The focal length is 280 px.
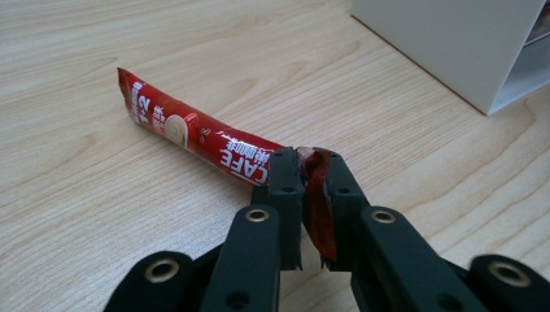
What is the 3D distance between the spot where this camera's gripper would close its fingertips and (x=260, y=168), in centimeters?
2.5

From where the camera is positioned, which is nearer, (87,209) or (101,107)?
(87,209)

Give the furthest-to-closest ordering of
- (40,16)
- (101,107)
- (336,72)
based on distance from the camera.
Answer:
(40,16)
(336,72)
(101,107)

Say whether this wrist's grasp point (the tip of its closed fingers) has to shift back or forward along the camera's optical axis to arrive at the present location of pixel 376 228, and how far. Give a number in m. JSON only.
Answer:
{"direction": "back", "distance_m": 0.047}

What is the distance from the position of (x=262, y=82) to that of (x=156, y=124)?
3.00 inches

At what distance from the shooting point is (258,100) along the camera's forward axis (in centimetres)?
16.0

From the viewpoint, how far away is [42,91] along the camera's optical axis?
0.16 m

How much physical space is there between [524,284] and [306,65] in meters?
0.15

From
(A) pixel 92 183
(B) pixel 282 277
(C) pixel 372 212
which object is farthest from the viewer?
(A) pixel 92 183

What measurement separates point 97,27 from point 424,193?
0.761ft

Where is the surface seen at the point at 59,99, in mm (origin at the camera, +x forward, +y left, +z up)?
(155, 120, 31)

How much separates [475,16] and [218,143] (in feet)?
0.48

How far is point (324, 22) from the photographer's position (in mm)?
212

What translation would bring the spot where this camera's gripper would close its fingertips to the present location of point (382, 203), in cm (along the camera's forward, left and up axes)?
(1.2, -3.7, -1.4)

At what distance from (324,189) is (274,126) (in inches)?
2.93

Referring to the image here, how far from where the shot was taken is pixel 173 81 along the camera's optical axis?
6.59 inches

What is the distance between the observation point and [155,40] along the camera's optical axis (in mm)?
191

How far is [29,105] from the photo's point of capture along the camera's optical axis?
0.15m

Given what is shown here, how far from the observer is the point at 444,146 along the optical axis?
14.5 centimetres

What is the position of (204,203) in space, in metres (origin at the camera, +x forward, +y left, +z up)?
(0.121, 0.030, -0.021)

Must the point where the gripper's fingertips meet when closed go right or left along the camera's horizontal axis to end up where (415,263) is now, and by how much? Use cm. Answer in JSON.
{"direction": "right", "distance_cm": 1.7}

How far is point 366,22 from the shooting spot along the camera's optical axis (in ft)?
0.68

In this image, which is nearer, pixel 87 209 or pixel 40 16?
pixel 87 209

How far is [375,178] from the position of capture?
0.13 m

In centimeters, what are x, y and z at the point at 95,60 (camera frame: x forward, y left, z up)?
(17.6, 11.3, 6.0)

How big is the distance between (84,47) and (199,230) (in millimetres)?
155

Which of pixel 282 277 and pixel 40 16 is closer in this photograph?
pixel 282 277
